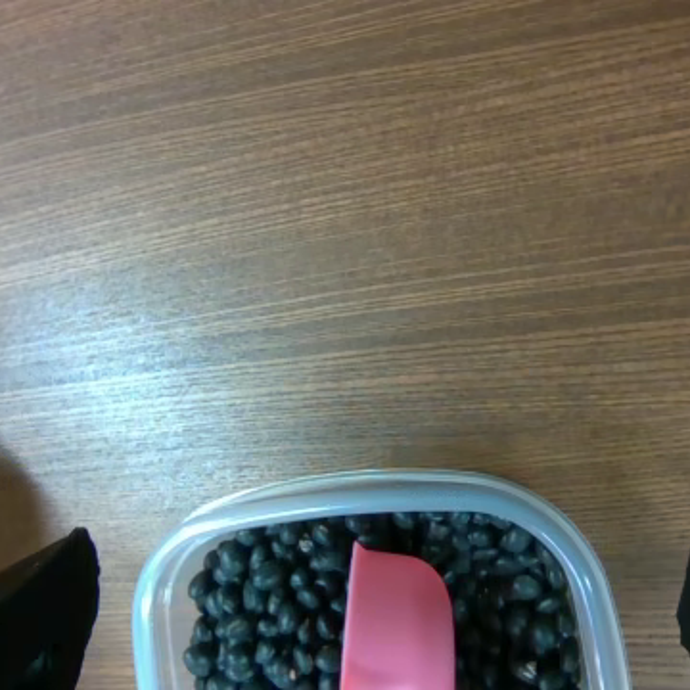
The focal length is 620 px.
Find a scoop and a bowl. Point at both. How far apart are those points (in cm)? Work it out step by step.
Scoop: pixel (399, 610), depth ≈ 18.6 cm
Bowl: pixel (374, 489), depth ≈ 19.5 cm
Difference in the image plane ≈ 3.5 cm
Depth difference = 19.5 − 18.6 = 0.9 cm
Total distance = √(difference in the image plane² + depth difference²) = √(3.5² + 0.9²) = 3.6 cm
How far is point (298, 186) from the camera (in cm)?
28.4
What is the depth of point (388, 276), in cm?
27.2
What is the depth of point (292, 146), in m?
0.286
